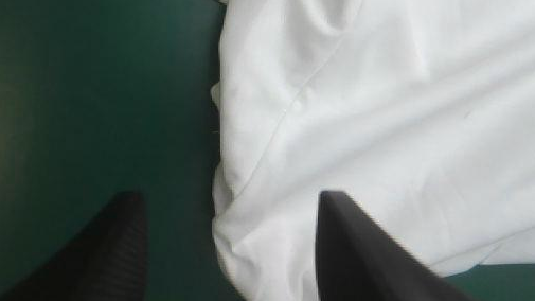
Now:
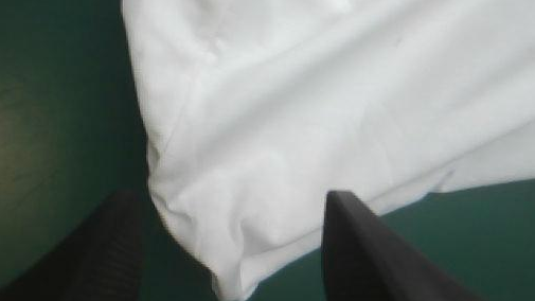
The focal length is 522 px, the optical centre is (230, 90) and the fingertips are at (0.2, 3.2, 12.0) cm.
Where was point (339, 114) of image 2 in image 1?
[404, 178]
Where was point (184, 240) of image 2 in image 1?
[245, 287]
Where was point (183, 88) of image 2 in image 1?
[268, 132]
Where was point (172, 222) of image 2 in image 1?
[232, 266]
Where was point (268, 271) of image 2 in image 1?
out of view
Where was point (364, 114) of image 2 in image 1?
[426, 181]
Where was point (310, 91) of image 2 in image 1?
[381, 152]
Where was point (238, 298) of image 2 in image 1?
out of view
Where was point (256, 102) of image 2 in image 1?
[332, 155]
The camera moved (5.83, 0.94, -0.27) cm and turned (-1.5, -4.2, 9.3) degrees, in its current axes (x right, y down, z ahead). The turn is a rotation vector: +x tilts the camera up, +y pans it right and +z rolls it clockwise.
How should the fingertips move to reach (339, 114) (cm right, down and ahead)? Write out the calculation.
In image 1: (404, 178)
Lens distortion: small
Without the rotation = (404, 178) rotated by (1.5, 4.2, -9.3) degrees = (458, 133)
Shift in x = 458 - 339 = 119 px
Pixels from centre = 458 - 230 = 228 px
Depth = (focal length · move right - pixels from centre · move ahead) / shift = (522 · 5.83 - 228 · (-0.27)) / 119 = (3043.26 - (-61.56)) / 119 = 3104.82 / 119 = 26.1 cm
Right of the camera = (x - centre x) · depth / focal length = (339 - 230) · 26.1 / 522 = 5.5 cm
Down from the camera = (y - centre y) · depth / focal length = (114 - 90) · 26.1 / 522 = 1.2 cm
From the fingertips = (right, down, depth) - fingertips = (5.5, 1.2, 26.1) - (0.2, 3.2, 12.0) = (5.3, -2.0, 14.1) cm
Between the fingers? no
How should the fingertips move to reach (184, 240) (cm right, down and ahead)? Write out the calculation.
In image 1: (245, 287)
Lens distortion: small
Without the rotation = (245, 287) rotated by (1.5, 4.2, -9.3) degrees = (314, 265)
Shift in x = 314 - 184 = 130 px
Pixels from centre = 314 - 230 = 84 px
Depth = (focal length · move right - pixels from centre · move ahead) / shift = (522 · 5.83 - 84 · (-0.27)) / 130 = (3043.26 - (-22.68)) / 130 = 3065.94 / 130 = 23.6 cm
Right of the camera = (x - centre x) · depth / focal length = (184 - 230) · 23.6 / 522 = -2.1 cm
Down from the camera = (y - centre y) · depth / focal length = (240 - 90) · 23.6 / 522 = 6.8 cm
From the fingertips = (right, down, depth) - fingertips = (-2.1, 6.8, 23.6) - (0.2, 3.2, 12.0) = (-2.3, 3.6, 11.6) cm
Between the fingers? no
